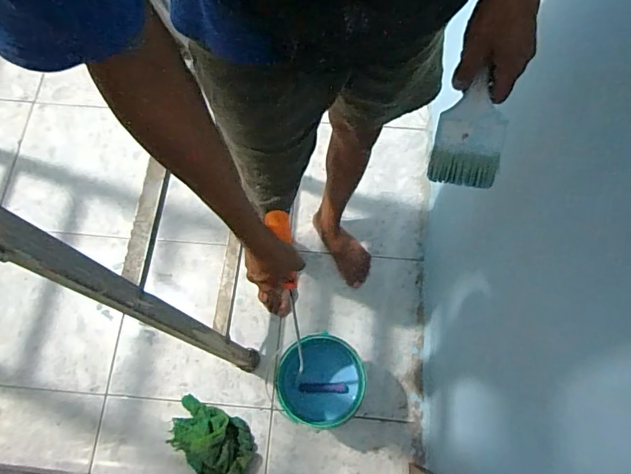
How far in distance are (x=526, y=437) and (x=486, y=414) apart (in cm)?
12.0

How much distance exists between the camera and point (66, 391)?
40.69 inches

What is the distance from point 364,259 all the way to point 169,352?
0.558m

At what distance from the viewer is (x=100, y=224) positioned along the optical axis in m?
1.152

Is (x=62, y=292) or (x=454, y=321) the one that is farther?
(x=62, y=292)

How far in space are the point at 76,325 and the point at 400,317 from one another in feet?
2.746

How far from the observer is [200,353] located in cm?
106.2

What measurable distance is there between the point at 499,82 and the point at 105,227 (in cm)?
104.9

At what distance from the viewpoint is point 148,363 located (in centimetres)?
105.4

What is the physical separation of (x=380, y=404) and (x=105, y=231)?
850mm

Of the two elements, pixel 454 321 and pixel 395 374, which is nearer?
pixel 454 321

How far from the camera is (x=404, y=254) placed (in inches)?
45.31

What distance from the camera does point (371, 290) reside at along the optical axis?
1.115 meters

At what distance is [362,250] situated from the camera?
114.4cm

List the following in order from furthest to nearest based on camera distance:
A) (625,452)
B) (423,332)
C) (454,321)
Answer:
(423,332), (454,321), (625,452)

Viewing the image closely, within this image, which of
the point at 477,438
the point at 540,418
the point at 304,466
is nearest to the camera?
the point at 540,418

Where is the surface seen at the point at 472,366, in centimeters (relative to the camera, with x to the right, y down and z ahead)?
(28.3, 23.5, 75.6)

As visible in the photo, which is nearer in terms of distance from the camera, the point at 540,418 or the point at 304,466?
the point at 540,418

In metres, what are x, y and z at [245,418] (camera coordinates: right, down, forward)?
(-0.170, 0.439, 1.004)

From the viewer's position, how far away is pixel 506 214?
0.728 metres

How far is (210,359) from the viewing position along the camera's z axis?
1.056 metres

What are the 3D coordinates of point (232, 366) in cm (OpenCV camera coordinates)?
(-20.8, 32.7, 104.5)

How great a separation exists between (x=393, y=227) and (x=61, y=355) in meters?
0.929
